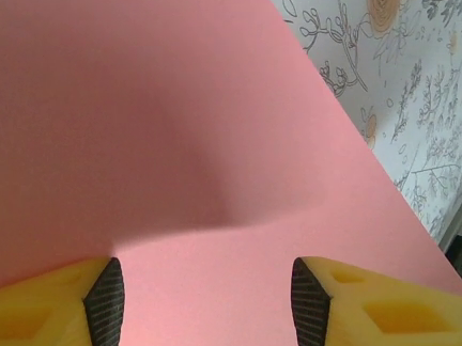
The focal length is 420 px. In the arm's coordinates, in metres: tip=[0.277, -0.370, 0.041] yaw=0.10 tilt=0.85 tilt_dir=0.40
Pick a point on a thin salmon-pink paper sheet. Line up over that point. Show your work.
Thin salmon-pink paper sheet: at (83, 84)
Spot straight below the gripper: (162, 252)
Gap right in the picture ~ -0.016 m
Gap up in the picture ~ 0.044 m
Picture right, in the arm's axes = (cos(yaw), sin(yaw)) = (cos(0.10), sin(0.10)) = (0.995, 0.100)
Picture up, in the arm's axes = (-sin(yaw), cos(yaw)) = (-0.100, 0.995)
Move = gap right * picture right + gap up * picture up = -0.016 * (0.995, 0.100) + 0.044 * (-0.100, 0.995) = (-0.020, 0.042) m
Target = tip + move = (0.277, -0.370) + (-0.020, 0.042) = (0.257, -0.328) m
Length of the move = sqrt((-0.020)**2 + 0.042**2) = 0.047 m
Already lined up (within 0.02 m)? 0.047 >= 0.02, so no
